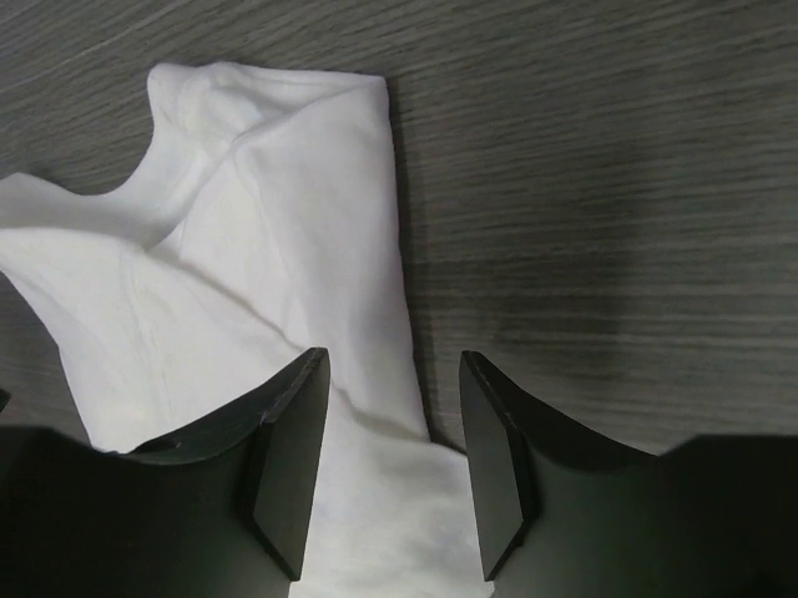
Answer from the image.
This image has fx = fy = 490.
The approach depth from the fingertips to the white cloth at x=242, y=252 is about 52 millimeters.
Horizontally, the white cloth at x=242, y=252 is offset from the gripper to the left.
